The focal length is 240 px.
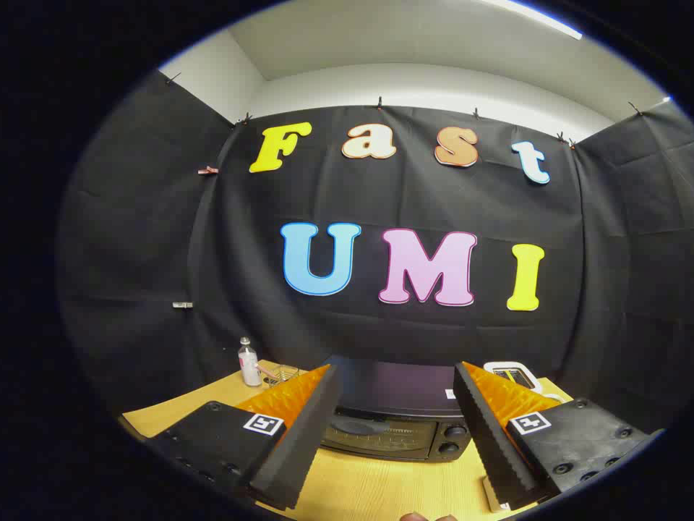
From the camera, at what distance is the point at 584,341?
1.918 ft

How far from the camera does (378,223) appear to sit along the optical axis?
2.918ft

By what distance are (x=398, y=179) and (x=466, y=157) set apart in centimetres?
33.7

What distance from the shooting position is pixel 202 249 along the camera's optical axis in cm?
103.4

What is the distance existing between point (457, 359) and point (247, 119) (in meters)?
1.845

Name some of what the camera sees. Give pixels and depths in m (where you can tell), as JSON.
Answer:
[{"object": "small clear bottle", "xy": [248, 362]}, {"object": "toaster oven", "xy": [396, 416], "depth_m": 0.284}, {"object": "light wooden table", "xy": [375, 485]}, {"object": "small wire rack", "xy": [281, 374]}]

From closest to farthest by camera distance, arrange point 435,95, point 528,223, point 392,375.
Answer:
point 392,375 → point 528,223 → point 435,95

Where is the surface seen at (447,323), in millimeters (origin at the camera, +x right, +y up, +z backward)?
(363, -267, -789)

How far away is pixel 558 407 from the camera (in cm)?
4.3

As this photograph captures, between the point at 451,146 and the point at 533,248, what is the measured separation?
24.68 inches

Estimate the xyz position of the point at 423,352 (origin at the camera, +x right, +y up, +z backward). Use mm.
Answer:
(276, -396, -793)

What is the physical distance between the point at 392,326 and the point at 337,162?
0.813 meters

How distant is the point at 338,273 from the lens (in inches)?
35.45

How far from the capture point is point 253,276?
943 millimetres

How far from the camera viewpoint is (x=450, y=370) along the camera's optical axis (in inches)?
17.06

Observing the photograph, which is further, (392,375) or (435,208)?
(435,208)

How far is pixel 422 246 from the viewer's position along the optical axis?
2.770ft

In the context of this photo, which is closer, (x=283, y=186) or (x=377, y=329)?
(x=377, y=329)
